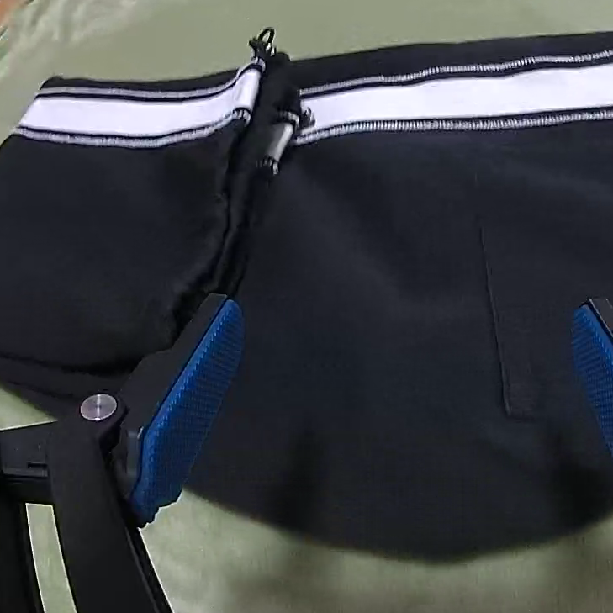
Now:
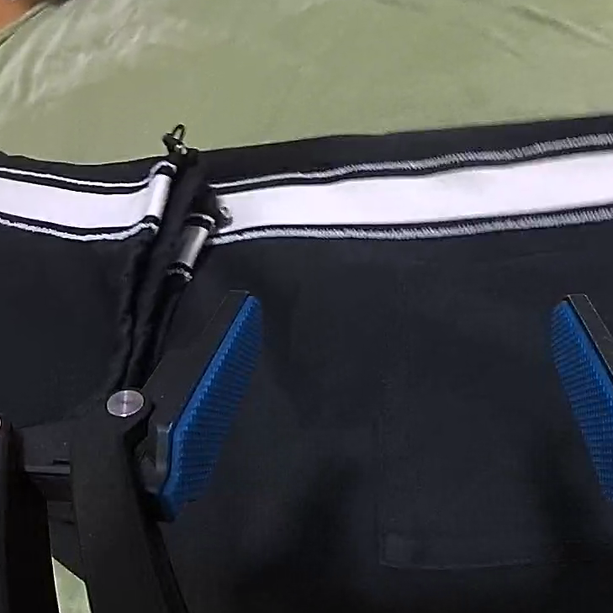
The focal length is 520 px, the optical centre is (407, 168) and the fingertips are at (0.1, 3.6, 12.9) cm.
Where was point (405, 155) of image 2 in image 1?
[483, 60]
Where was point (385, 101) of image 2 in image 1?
[449, 22]
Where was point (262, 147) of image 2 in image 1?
[342, 56]
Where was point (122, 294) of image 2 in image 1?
[216, 176]
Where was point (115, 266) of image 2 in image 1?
[206, 151]
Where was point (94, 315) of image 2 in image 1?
[173, 210]
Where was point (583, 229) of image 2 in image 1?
out of view
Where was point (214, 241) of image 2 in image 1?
[297, 141]
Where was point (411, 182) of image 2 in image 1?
[490, 81]
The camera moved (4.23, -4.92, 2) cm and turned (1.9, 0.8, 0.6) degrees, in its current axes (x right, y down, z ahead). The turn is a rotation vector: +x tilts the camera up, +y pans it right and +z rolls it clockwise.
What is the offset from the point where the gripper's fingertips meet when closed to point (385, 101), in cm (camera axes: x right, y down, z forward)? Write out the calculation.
In image 1: (449, 22)
Lens distortion: small
Without the rotation = (449, 22) rotated by (-1.9, -0.8, -0.6) degrees = (440, 40)
Shift in y = 40 - 101 = -61 px
Pixels from centre = 40 - 168 = -128 px
Depth = (focal length * move down - pixels from centre * move ahead) / shift = (520 * (-4.92) - (-128) * 2) / (-61) = (-2558.4 - (-256)) / (-61) = -2302.4 / (-61) = 37.7 cm
Right of the camera = (x - centre x) * depth / focal length = (385 - 407) * 37.7 / 520 = -1.6 cm
Down from the camera = (y - centre y) * depth / focal length = (101 - 168) * 37.7 / 520 = -4.9 cm
From the fingertips = (right, down, depth) - fingertips = (-1.6, -4.9, 37.7) - (0.1, 3.6, 12.9) = (-1.7, -8.5, 24.8) cm
Between the fingers? no
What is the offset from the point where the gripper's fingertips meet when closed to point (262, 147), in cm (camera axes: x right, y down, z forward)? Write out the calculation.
In image 1: (342, 56)
Lens distortion: small
Without the rotation = (342, 56) rotated by (-1.9, -0.8, -0.6) degrees = (334, 74)
Shift in y = 74 - 147 = -73 px
Pixels from centre = 74 - 168 = -94 px
Depth = (focal length * move down - pixels from centre * move ahead) / shift = (520 * (-4.92) - (-94) * 2) / (-73) = (-2558.4 - (-188)) / (-73) = -2370.4 / (-73) = 32.5 cm
Right of the camera ~ -9.3 cm
Down from the camera ~ -1.3 cm
From the fingertips = (right, down, depth) - fingertips = (-9.3, -1.3, 32.5) - (0.1, 3.6, 12.9) = (-9.4, -4.9, 19.6) cm
Between the fingers? no
